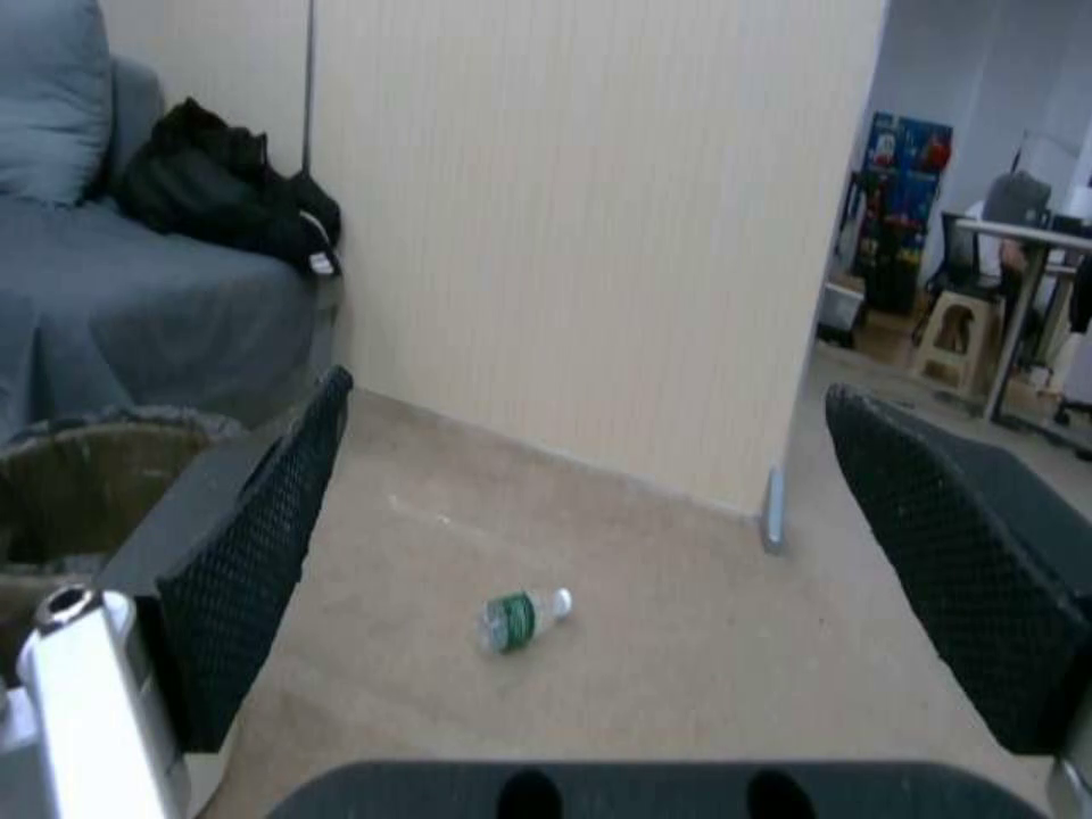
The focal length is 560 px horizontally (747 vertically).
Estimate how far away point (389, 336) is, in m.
1.480
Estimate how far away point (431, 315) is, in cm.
144.3
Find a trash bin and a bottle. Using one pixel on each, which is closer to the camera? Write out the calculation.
Trash bin: pixel (81, 479), depth ≈ 57.5 cm
Bottle: pixel (510, 621), depth ≈ 80.9 cm
Compare the depths: 57.5 < 80.9
Closer to the camera: trash bin
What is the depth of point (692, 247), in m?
1.280
